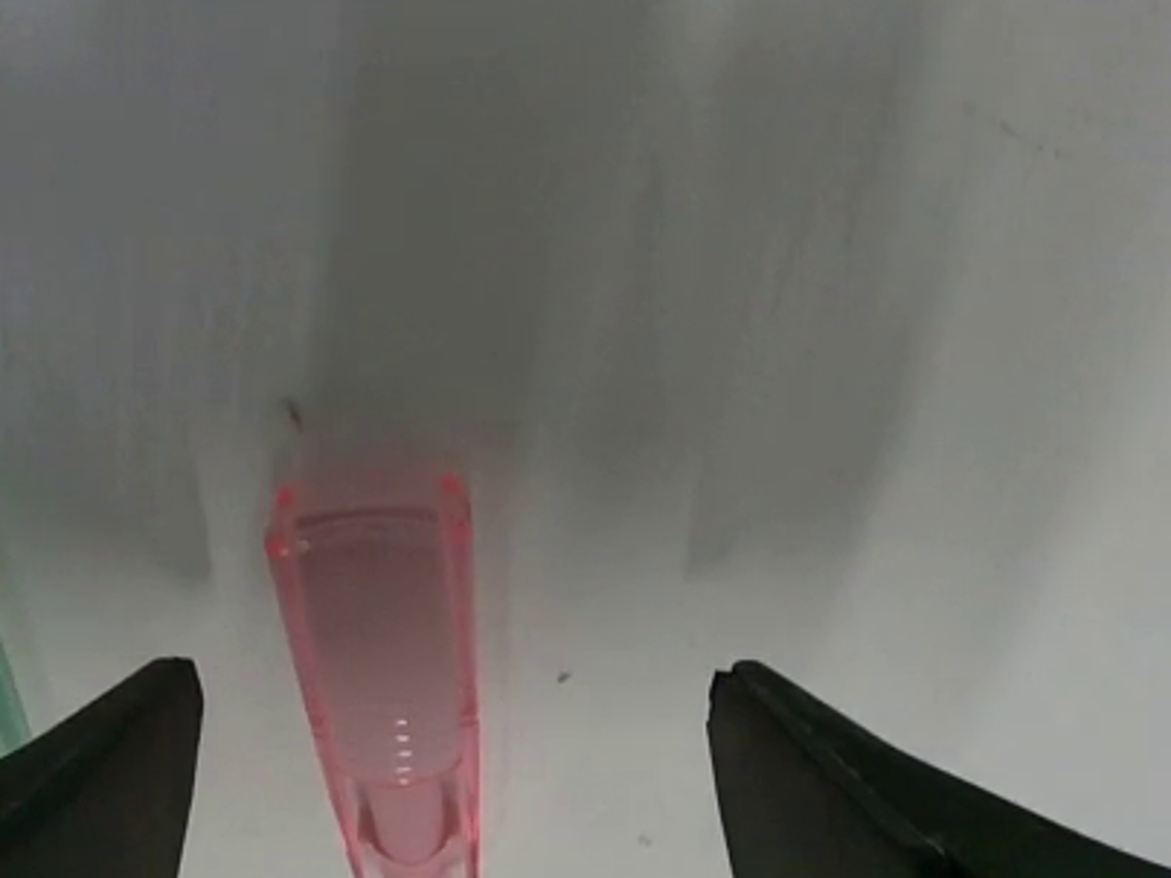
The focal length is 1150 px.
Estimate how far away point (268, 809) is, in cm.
18.8
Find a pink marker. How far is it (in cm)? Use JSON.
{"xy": [370, 550], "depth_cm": 15.1}
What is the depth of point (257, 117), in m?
0.126
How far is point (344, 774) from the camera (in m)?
0.173
